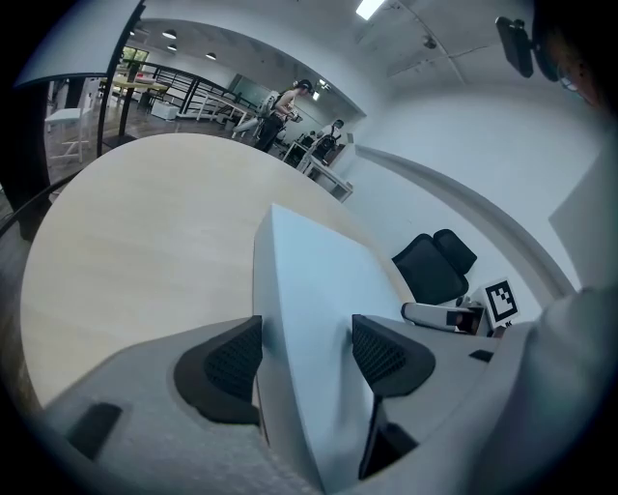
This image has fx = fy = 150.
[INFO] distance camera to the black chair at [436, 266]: 30 inches.
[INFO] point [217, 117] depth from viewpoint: 122 inches.
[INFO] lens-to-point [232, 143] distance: 17 inches.
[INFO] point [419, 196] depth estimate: 46 inches.
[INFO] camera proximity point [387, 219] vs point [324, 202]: Point [324, 202].
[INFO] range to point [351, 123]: 115 inches.
